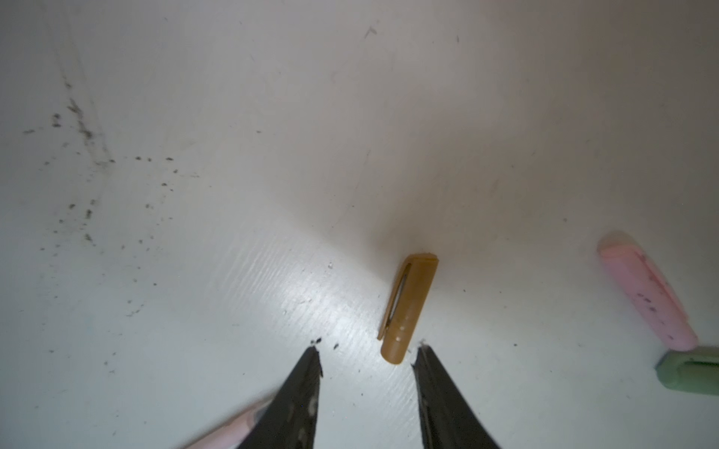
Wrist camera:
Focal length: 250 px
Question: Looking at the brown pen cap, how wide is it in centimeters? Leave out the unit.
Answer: 1.7

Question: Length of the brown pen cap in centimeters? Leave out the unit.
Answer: 5.8

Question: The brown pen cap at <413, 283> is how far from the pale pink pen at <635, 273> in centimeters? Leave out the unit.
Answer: 10.2

